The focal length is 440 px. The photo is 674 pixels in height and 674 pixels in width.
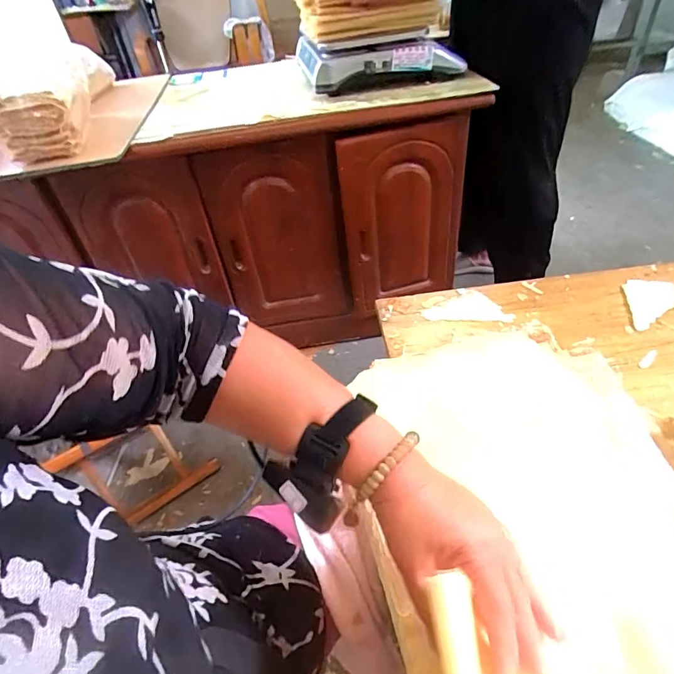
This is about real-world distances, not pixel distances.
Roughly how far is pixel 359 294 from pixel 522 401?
31.84 inches

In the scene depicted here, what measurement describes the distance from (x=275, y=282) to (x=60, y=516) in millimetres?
1040

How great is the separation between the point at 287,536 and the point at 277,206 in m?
0.814

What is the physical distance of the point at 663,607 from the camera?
35.2 cm

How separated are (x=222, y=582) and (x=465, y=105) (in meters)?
0.970

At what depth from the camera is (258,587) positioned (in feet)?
1.351

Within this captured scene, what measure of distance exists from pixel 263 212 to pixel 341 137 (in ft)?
0.850

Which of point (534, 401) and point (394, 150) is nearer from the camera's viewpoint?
point (534, 401)

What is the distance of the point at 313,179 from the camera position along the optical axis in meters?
1.016

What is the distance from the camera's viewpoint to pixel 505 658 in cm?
28.4

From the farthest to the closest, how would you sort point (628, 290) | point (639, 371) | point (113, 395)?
point (628, 290) > point (639, 371) > point (113, 395)

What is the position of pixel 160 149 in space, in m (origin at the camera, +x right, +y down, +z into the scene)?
(-0.337, -0.358, 0.835)

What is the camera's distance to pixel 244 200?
41.57 inches

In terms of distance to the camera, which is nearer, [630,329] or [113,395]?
[113,395]

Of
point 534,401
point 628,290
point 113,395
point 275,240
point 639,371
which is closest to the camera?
point 113,395

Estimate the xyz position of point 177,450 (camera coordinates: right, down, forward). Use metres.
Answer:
(-0.394, 0.282, 1.083)

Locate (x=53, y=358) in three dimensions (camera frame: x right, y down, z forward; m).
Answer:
(-0.156, 0.012, 0.240)

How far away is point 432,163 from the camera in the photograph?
106.8 centimetres

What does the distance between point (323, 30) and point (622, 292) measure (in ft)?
2.516

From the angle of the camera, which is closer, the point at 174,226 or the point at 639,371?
the point at 639,371

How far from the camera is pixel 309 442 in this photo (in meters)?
0.338

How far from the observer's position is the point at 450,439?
46.8 centimetres

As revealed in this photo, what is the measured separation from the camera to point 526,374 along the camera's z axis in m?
0.501
